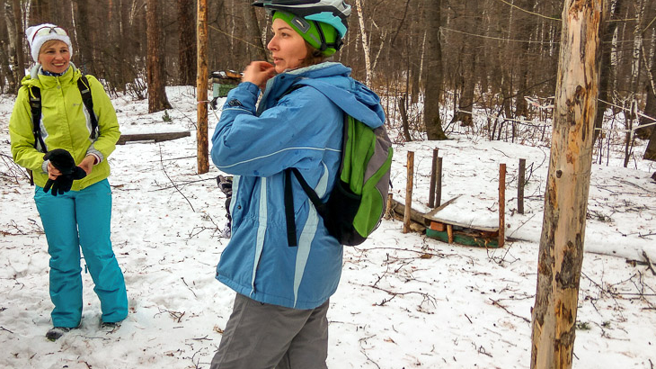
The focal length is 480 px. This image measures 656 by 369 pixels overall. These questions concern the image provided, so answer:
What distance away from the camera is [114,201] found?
6166 millimetres

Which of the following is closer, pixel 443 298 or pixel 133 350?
pixel 133 350

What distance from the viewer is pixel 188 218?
5.68m

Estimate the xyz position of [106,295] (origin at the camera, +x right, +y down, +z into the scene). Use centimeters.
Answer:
(-148, 74, 321)

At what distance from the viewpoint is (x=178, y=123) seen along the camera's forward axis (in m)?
11.5

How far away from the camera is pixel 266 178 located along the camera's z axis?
1.67m

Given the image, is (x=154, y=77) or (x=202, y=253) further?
(x=154, y=77)

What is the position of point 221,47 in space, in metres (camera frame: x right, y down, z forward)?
(-4.65, -5.98, 20.84)

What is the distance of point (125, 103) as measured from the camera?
49.1ft

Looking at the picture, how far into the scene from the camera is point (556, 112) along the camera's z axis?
1.74 m

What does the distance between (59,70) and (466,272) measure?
3604mm

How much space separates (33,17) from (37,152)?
808 inches

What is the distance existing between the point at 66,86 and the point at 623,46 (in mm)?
18017

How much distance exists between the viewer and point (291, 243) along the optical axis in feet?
5.38

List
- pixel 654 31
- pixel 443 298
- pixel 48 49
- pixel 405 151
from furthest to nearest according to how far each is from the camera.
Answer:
pixel 654 31
pixel 405 151
pixel 443 298
pixel 48 49

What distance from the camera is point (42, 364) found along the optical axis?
9.30 feet

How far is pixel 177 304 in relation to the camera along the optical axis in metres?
3.69

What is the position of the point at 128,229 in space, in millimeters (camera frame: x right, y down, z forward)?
(-2181, 494, 5221)

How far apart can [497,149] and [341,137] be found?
28.0 ft

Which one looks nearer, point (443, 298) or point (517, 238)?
point (443, 298)

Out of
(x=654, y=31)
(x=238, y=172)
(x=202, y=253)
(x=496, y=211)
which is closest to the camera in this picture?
(x=238, y=172)

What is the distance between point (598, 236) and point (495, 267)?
3.63 feet

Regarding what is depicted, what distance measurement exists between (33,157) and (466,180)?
590 centimetres
